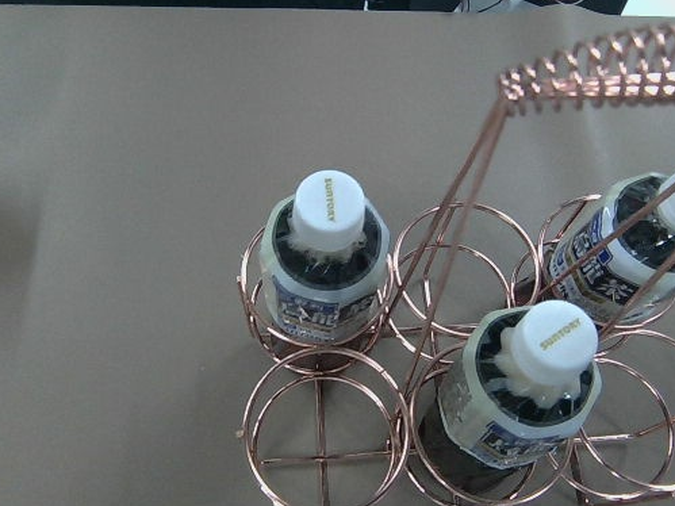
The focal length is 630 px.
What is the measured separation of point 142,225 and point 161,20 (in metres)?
0.212

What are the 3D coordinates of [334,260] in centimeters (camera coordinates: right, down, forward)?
(-0.1, 0.3, 28.5)

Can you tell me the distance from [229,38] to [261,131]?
10.7cm

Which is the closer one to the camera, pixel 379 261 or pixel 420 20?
pixel 379 261

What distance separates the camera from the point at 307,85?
1.833 ft

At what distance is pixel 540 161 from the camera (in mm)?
533

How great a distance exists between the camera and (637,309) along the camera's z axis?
0.333 metres

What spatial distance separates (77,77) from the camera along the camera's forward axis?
1.813 feet

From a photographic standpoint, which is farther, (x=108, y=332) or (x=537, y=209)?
(x=537, y=209)

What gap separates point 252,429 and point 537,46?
1.408 ft

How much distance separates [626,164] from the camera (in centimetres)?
53.5

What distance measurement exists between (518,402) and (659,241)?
102 mm

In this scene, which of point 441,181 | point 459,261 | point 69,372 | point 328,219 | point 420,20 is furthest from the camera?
point 420,20

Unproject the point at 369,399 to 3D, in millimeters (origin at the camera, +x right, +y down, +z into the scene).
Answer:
(23, 103, 438)

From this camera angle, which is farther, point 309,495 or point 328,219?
point 309,495

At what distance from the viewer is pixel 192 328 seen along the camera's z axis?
45.6cm

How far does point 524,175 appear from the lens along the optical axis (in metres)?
0.526

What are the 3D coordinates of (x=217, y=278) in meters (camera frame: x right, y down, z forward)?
(-0.090, 0.019, 0.474)

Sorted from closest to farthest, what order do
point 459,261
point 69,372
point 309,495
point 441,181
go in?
point 309,495 → point 69,372 → point 459,261 → point 441,181

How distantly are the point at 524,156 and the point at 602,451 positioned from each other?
0.803 feet

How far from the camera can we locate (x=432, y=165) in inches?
20.72

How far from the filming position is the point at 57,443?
0.417 meters
